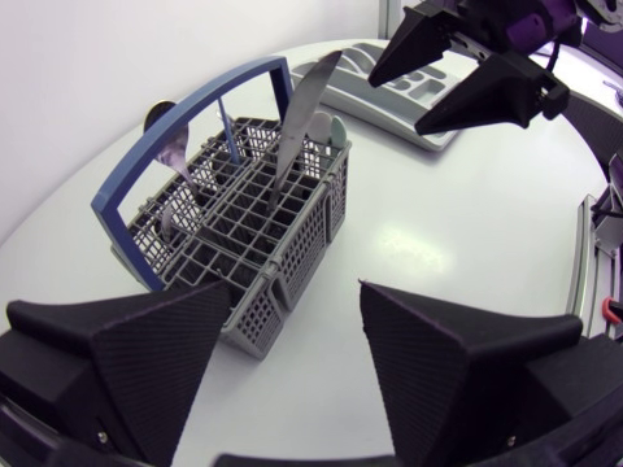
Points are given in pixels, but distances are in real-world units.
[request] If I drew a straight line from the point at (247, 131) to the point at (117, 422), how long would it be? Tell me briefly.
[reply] About 32.2 cm.
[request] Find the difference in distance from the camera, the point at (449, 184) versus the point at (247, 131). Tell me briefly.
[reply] Roughly 8.7 cm.
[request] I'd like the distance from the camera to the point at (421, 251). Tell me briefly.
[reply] Somewhere near 34.5 cm.
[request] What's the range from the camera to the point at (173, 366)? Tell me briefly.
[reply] Roughly 6.7 cm.
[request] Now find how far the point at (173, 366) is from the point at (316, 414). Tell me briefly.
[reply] About 23.1 cm.
